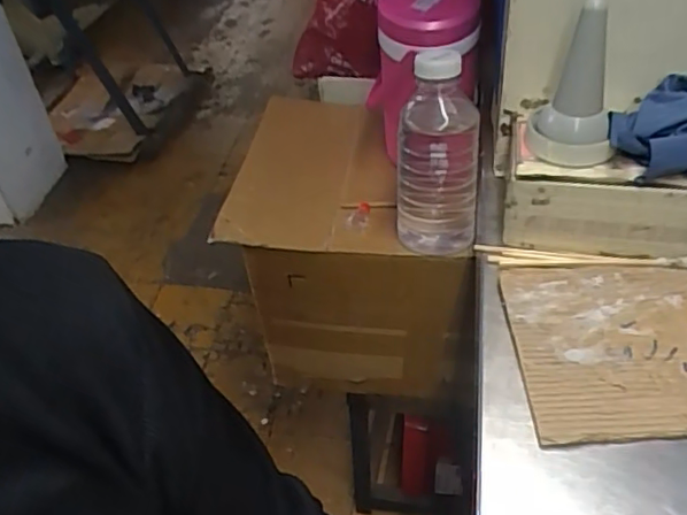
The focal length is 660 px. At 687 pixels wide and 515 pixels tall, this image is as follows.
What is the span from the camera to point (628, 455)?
476 millimetres

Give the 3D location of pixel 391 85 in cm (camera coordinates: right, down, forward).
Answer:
(5.7, -20.6, 78.9)

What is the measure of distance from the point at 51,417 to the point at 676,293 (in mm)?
540

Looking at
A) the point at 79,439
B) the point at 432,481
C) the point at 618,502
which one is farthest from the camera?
the point at 432,481

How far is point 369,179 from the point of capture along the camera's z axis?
91.9 cm

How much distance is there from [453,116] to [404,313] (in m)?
0.274

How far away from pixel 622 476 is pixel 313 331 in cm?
50.7

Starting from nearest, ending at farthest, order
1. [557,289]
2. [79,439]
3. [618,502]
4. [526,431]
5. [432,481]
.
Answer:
[79,439], [618,502], [526,431], [557,289], [432,481]

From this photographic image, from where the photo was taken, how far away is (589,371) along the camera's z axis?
1.724 feet

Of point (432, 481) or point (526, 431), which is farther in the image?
point (432, 481)

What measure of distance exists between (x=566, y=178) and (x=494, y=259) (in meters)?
0.101

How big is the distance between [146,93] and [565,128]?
2351mm

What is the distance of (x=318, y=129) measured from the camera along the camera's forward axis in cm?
100.9

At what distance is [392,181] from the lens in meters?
0.908

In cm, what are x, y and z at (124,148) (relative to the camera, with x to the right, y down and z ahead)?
(-77.1, -38.2, 231.8)

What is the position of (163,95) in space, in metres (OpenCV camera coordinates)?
(-0.728, -0.654, 2.666)

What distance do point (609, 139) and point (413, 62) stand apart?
0.224m

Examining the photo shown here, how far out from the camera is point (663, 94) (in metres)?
0.600

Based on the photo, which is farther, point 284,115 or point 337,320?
point 284,115

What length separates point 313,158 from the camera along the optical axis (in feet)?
3.233

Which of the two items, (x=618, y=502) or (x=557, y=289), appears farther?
(x=557, y=289)

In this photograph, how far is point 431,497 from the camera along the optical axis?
3.971 feet

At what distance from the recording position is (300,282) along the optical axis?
0.848 metres
